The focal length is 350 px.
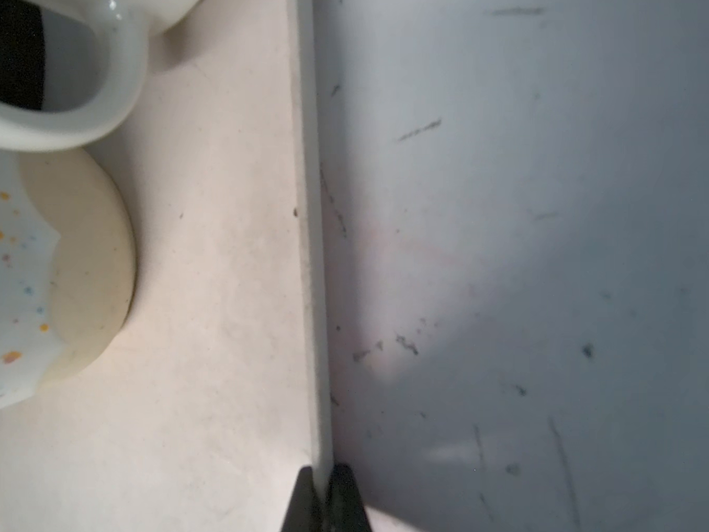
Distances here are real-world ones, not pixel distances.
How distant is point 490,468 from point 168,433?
10.5cm

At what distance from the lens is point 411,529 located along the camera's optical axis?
89 mm

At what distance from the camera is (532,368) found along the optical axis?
0.245 feet

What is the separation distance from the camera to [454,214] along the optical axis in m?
0.077

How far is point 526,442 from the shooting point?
7.7cm

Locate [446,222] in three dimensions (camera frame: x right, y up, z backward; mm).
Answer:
(19, 8, -78)

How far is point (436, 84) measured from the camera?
7.6 cm

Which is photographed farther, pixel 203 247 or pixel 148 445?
pixel 148 445

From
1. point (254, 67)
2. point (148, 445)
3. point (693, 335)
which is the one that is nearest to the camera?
point (693, 335)

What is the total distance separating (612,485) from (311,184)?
0.084 metres

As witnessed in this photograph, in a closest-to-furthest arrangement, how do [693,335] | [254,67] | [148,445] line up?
[693,335] → [254,67] → [148,445]

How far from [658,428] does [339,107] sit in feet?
0.282

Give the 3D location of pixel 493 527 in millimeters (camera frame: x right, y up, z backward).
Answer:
(31, -55, -81)

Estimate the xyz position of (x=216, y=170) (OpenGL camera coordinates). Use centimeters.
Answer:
(-3.8, 2.5, -9.6)

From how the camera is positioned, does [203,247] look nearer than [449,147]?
No

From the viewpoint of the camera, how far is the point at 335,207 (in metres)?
0.087

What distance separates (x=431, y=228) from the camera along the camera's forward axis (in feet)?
0.260

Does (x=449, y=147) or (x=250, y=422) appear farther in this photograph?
(x=250, y=422)

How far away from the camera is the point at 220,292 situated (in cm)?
10.2

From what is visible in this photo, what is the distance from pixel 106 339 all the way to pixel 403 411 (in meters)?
0.095

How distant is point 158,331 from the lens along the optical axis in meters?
0.115

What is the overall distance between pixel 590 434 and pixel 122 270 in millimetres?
127

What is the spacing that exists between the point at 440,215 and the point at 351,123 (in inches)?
1.11
